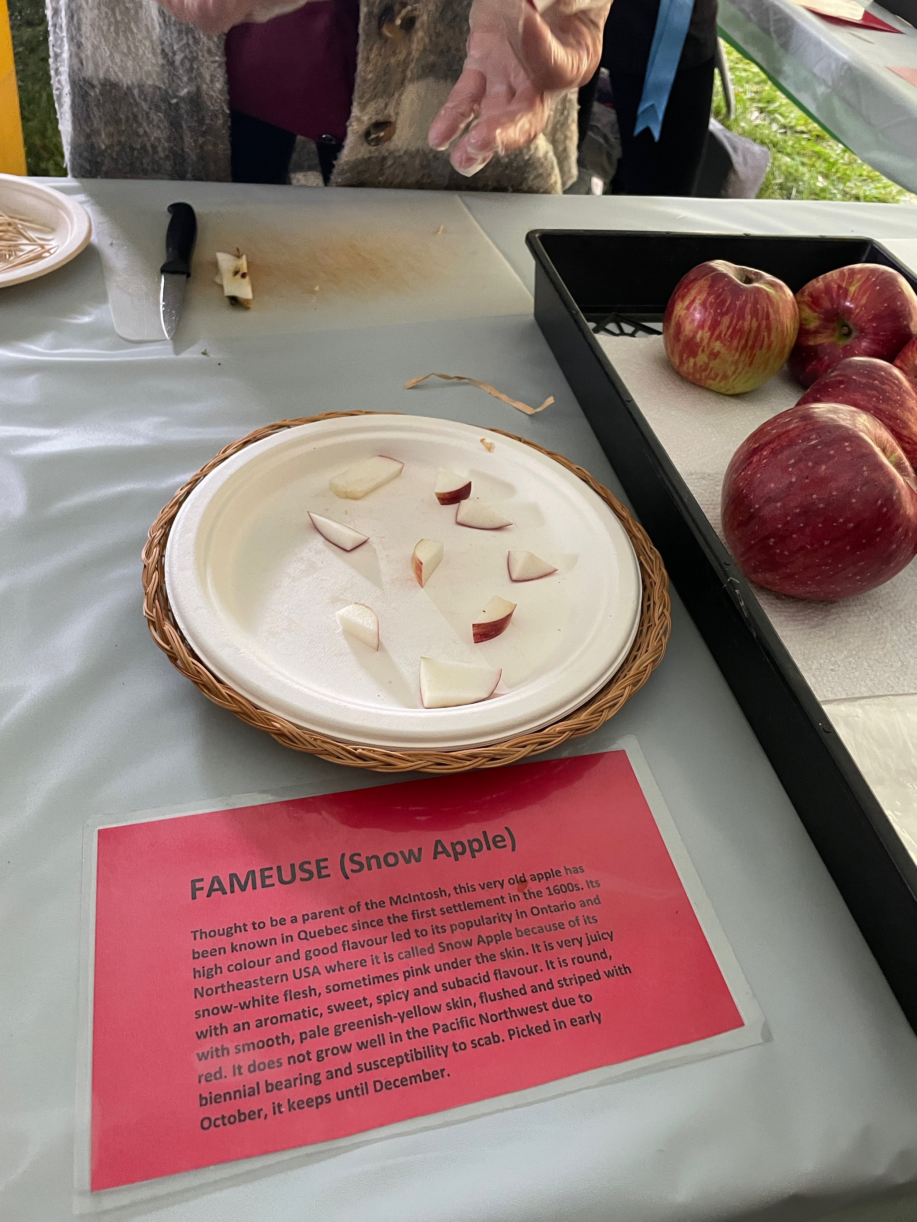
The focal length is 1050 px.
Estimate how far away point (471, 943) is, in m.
0.415
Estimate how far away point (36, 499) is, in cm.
55.4
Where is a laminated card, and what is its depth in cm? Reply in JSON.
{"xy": [393, 961], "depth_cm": 40.7}
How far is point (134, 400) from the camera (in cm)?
62.4
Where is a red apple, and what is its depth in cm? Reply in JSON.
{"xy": [729, 326], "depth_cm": 65.4}
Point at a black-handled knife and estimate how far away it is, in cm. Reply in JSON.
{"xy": [176, 265], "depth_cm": 69.7}
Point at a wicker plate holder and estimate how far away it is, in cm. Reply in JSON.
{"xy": [389, 756], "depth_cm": 43.3}
